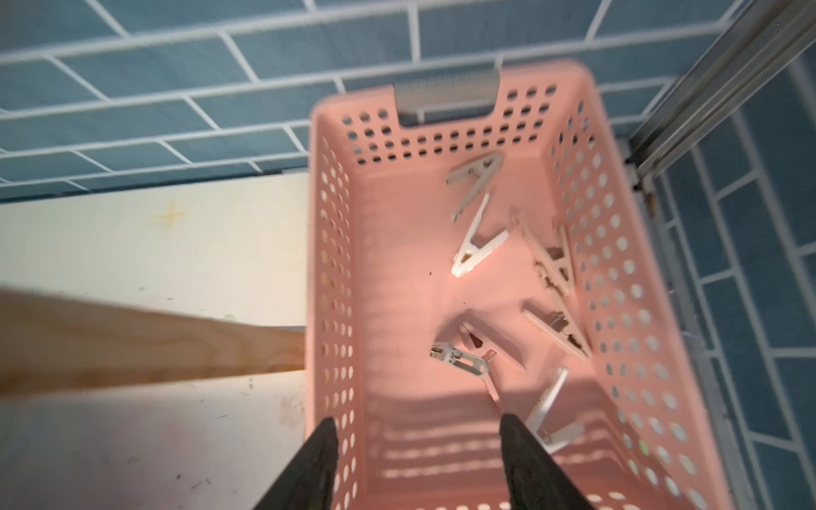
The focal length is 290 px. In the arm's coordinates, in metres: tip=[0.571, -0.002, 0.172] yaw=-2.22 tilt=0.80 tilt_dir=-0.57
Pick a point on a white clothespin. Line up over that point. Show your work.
White clothespin: pixel (471, 256)
Where the gripper would land: (428, 395)
Gap right in the image ≈ 0.040 m
Gap up in the image ≈ 0.107 m
Image right, in the arm's axes = (cos(yaw), sin(yaw)) = (cos(-2.22), sin(-2.22)) = (-0.605, -0.797)
Image up, in the arm's axes = (-sin(yaw), cos(yaw)) = (0.797, -0.605)
Move = gap right · image right + gap up · image up = 0.040 · (-0.605, -0.797) + 0.107 · (0.797, -0.605) = (0.061, -0.097) m
New position = tip + move = (0.571, -0.002) + (0.061, -0.097) = (0.632, -0.099) m
Distance to move = √(0.061² + (-0.097)²) = 0.115 m
Lined up before moving (within 0.02 m)? 0.115 ≥ 0.02, so no
